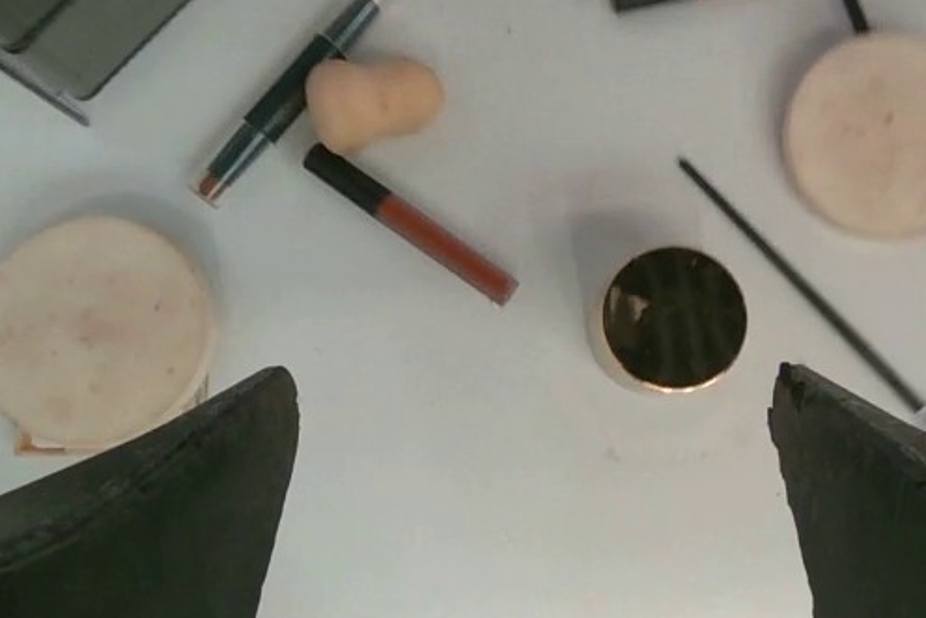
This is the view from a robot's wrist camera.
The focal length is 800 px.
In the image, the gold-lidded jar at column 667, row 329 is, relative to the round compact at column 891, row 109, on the left.
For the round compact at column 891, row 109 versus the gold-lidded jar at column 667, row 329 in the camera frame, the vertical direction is up.
